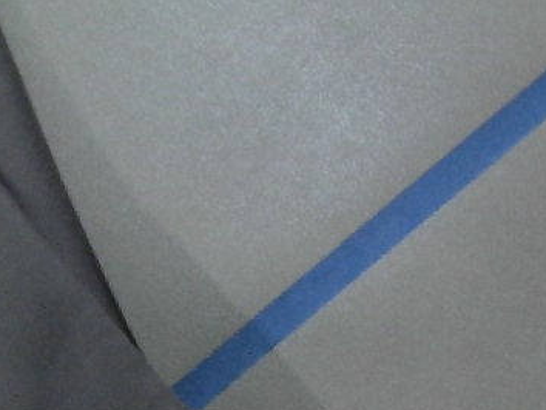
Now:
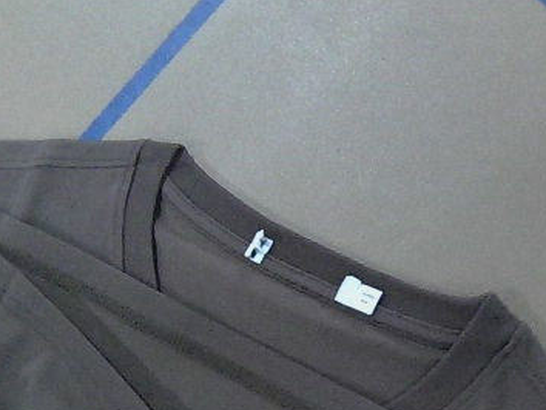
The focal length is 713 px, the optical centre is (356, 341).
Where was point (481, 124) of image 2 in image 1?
out of view
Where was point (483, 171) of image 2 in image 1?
out of view
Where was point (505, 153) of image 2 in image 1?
out of view
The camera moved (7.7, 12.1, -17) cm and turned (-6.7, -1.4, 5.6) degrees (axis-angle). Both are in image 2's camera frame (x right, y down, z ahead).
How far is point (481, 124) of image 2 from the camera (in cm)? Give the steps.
Match in image 1: out of view, so can't triangulate
Depth by eye ≈ 32.5 cm
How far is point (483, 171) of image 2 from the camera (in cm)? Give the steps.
Match in image 1: out of view, so can't triangulate
Depth by eye ≈ 32.4 cm
